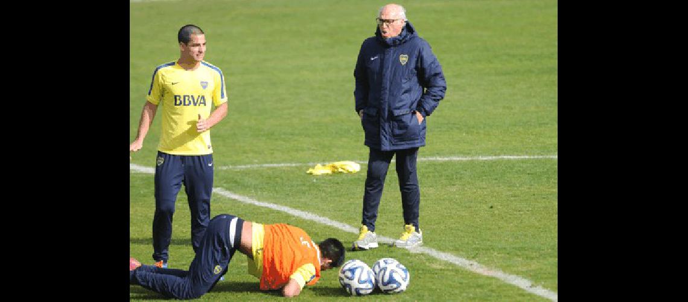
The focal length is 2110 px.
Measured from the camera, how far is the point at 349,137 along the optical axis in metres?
39.4

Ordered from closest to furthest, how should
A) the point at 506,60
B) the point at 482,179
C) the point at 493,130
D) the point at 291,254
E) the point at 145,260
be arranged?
the point at 291,254, the point at 145,260, the point at 482,179, the point at 493,130, the point at 506,60

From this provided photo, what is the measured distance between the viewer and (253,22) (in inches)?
2618

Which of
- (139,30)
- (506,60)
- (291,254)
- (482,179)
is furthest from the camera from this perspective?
(139,30)

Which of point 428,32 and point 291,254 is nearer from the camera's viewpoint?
point 291,254

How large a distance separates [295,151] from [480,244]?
1549 cm

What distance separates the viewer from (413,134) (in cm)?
2136

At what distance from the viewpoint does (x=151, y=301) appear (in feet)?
57.9

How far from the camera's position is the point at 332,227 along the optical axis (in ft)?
79.1

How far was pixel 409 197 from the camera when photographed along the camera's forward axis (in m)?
21.8

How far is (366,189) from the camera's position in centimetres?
2175

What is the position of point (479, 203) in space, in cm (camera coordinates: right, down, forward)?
(170, 65, 2647)

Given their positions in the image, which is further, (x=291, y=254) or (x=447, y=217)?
(x=447, y=217)

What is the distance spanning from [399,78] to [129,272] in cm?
499

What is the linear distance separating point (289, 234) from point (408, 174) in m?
4.00

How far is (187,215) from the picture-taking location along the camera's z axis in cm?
2639

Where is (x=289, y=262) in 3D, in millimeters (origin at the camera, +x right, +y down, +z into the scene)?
(-457, 932, 17672)

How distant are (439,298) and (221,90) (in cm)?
355

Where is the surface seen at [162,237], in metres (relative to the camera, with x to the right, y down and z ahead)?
(-1.71, 0.82, 19.87)

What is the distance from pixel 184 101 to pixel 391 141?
260cm

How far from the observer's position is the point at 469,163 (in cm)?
3256

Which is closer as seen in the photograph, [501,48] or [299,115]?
[299,115]

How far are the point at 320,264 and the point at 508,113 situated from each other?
25.6m
